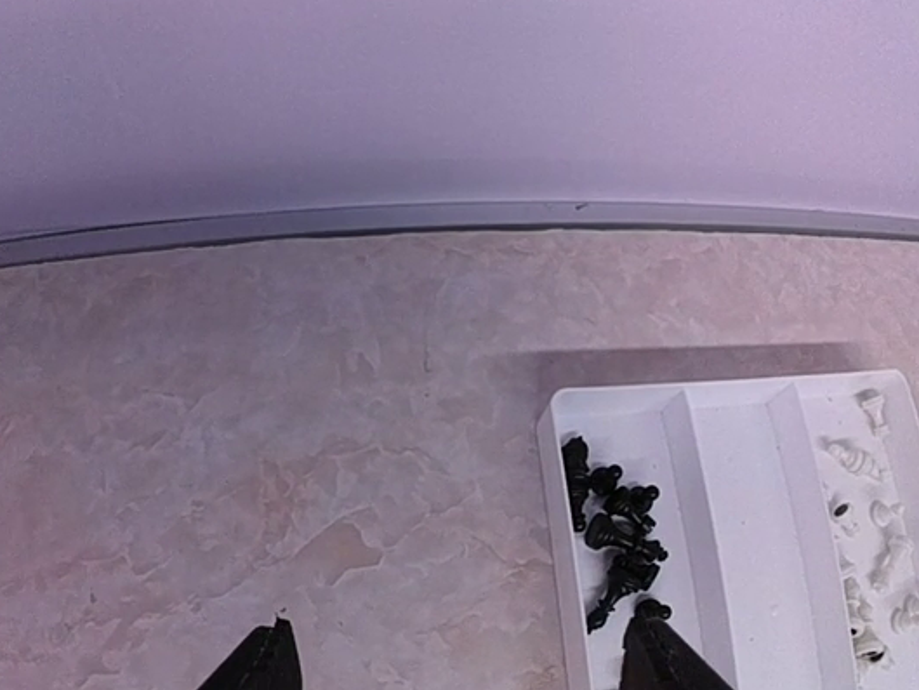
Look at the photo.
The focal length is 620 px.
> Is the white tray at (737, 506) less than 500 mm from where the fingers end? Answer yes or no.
yes
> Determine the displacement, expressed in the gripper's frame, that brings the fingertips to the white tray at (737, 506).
right by 168 mm; down by 139 mm; forward by 190 mm
